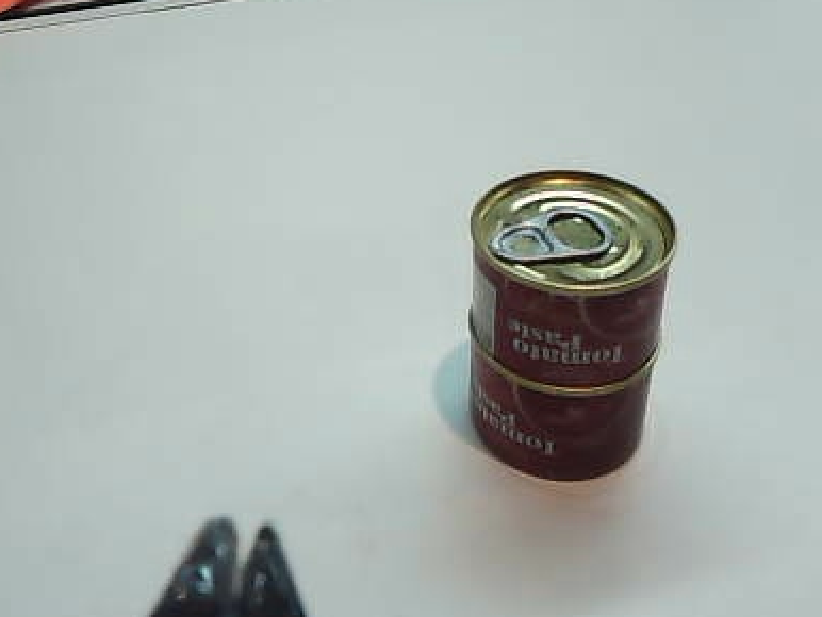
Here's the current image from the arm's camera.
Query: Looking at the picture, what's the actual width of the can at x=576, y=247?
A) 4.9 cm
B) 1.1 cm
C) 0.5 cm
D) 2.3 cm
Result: A) 4.9 cm
